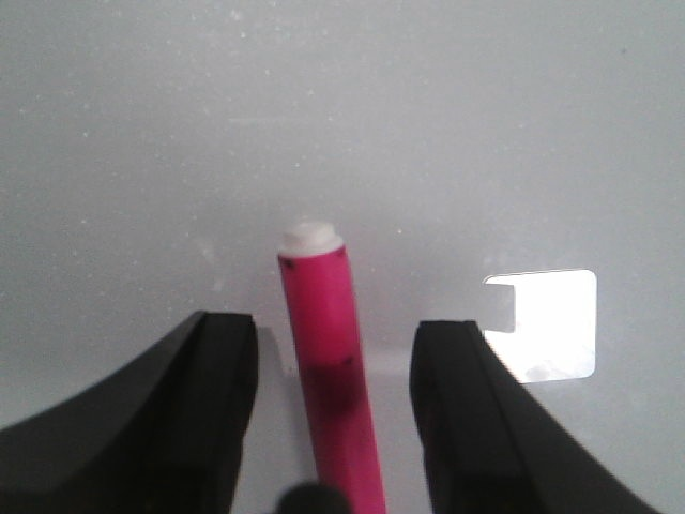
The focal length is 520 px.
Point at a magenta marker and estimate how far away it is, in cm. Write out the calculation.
Position in the image: (313, 256)
Endpoints: (301, 376), (362, 365)
Size in the image = √((362 - 301)² + (376 - 365)²) = 62 px
True size ≈ 1.4 cm
Depth = focal length · true size / size in the image = 520 · 1.4 / 62 = 11.7 cm
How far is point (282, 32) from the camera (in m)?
0.120
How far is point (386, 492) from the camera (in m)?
0.139
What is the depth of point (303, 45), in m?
0.121
